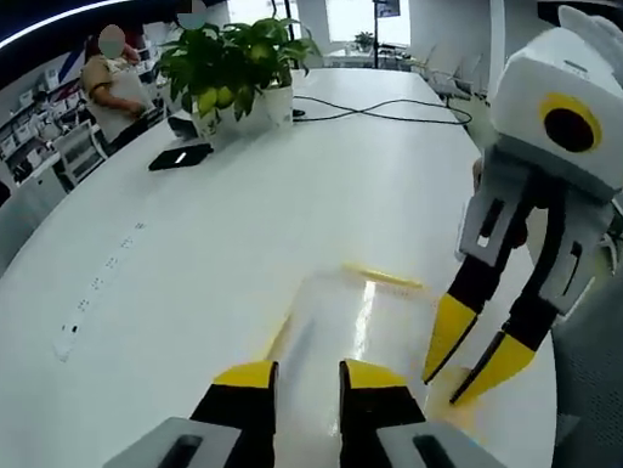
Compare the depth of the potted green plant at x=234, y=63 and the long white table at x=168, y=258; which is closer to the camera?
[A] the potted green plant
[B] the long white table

B

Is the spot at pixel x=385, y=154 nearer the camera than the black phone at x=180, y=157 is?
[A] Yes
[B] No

A

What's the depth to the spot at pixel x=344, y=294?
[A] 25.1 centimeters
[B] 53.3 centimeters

A

